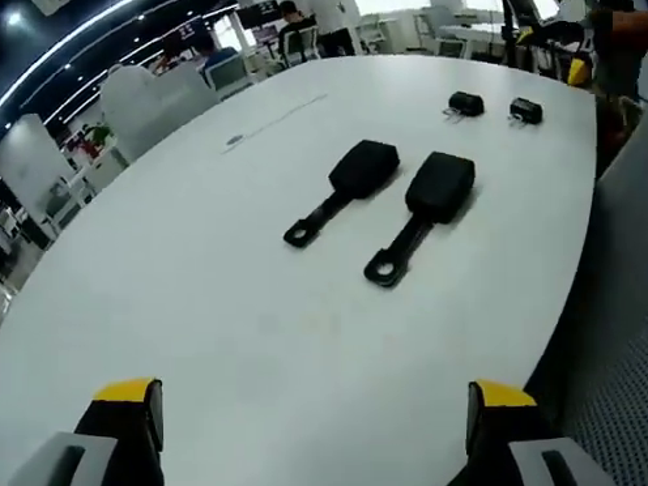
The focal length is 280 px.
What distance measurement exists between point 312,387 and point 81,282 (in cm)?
58.9

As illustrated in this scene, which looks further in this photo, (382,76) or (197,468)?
(382,76)

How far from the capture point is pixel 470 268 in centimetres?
20.1

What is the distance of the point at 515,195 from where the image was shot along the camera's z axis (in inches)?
9.15

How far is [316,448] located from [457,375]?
0.104 m

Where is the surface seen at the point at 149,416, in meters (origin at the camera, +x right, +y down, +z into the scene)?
(-0.059, 0.059, 0.067)

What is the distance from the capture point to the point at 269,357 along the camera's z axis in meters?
0.206

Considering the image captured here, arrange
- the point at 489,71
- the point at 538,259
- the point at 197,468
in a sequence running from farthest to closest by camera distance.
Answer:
the point at 489,71, the point at 538,259, the point at 197,468

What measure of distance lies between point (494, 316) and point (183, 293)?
1.033ft

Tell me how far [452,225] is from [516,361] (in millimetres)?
135

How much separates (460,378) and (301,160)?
0.362 m

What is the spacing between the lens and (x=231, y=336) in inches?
9.11

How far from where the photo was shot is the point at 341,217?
0.954 feet

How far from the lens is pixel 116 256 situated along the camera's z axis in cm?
43.7

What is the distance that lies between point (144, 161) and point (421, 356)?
1199 millimetres

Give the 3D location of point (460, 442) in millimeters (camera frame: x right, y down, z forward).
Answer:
(85, 119, 121)

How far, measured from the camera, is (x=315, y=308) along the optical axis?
0.738 ft

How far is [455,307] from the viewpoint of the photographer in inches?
7.29

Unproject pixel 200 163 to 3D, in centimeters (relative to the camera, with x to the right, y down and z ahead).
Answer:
(-28.7, -18.7, 58.6)

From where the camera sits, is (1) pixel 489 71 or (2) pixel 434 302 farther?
(1) pixel 489 71

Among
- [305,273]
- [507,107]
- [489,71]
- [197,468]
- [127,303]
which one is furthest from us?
[489,71]

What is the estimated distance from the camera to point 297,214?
32.0cm

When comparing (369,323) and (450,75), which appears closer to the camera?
(369,323)
